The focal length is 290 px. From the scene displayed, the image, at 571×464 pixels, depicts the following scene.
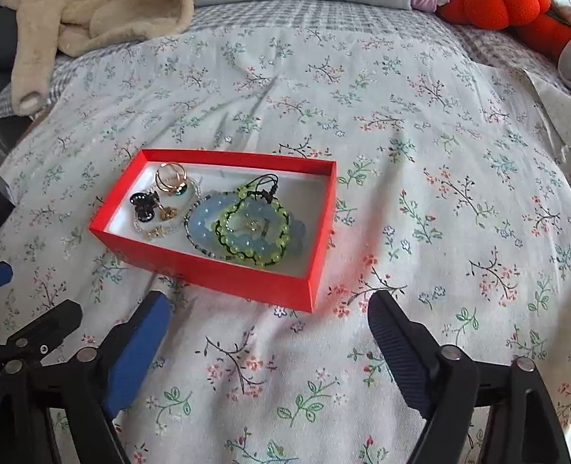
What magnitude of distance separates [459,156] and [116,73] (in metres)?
0.64

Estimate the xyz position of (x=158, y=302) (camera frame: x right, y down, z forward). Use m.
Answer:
(-0.045, 0.026, 0.095)

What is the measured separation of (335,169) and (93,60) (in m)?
0.70

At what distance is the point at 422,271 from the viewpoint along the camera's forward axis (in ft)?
0.68

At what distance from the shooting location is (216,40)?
0.41 meters

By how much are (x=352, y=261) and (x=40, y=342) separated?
21.0cm

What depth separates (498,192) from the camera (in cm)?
23.2

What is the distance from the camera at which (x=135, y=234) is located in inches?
8.26

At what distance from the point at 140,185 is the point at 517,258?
344 millimetres

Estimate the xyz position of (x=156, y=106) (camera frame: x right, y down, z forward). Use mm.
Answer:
(-195, -191, 380)

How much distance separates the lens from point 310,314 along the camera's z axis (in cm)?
19.7

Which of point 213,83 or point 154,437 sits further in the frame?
point 213,83

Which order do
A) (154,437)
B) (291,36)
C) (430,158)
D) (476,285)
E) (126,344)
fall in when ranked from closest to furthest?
(126,344), (154,437), (476,285), (430,158), (291,36)

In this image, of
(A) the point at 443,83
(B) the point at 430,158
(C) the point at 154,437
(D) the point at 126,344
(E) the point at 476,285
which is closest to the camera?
(D) the point at 126,344

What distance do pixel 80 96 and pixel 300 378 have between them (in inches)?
27.95

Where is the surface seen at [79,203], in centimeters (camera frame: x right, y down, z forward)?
(-24.2, -3.1, 27.7)

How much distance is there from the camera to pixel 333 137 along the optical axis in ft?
0.94

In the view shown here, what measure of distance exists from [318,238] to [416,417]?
138mm

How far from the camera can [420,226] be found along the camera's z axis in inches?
8.89

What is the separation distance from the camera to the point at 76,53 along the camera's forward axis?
0.61 m

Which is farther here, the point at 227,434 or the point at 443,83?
the point at 443,83

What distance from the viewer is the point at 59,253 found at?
245 millimetres

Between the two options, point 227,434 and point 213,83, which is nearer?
point 227,434
